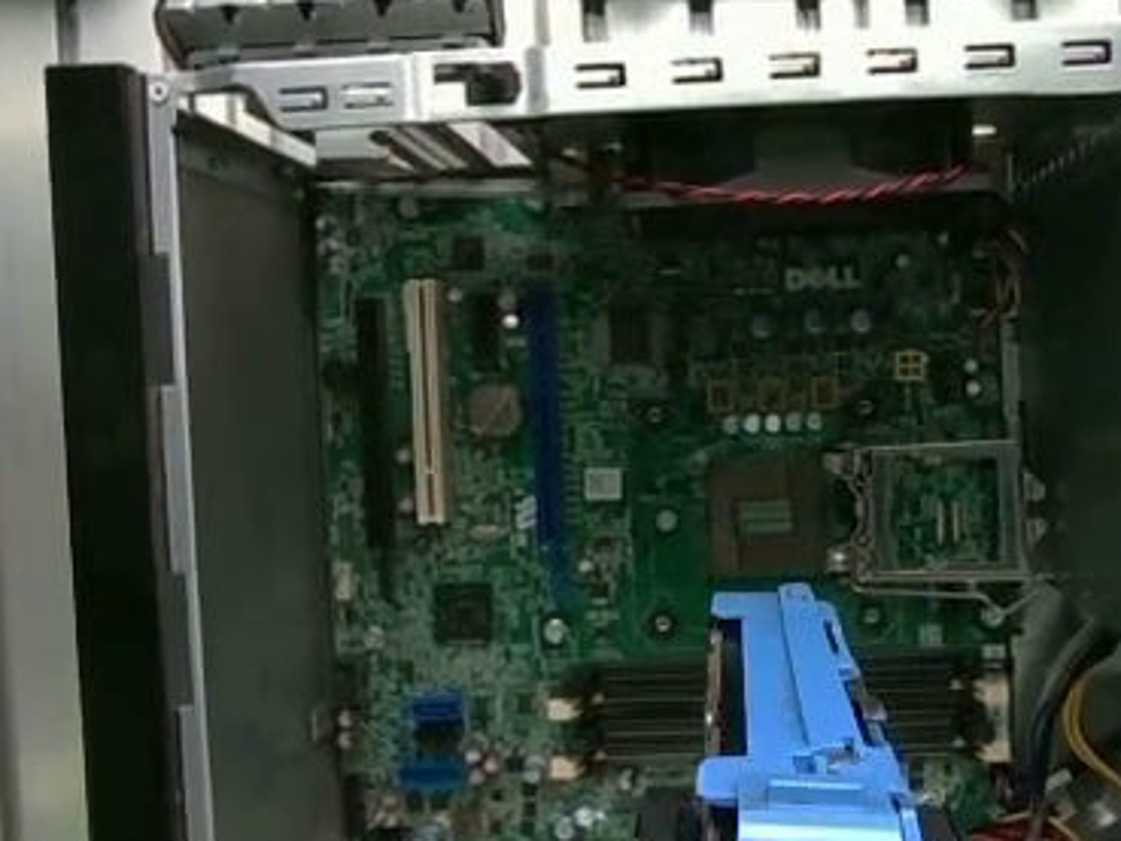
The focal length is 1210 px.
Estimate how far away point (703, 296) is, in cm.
42.9
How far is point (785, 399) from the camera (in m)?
0.42
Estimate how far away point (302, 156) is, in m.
0.40
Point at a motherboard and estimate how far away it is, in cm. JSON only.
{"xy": [603, 414], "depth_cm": 43.1}
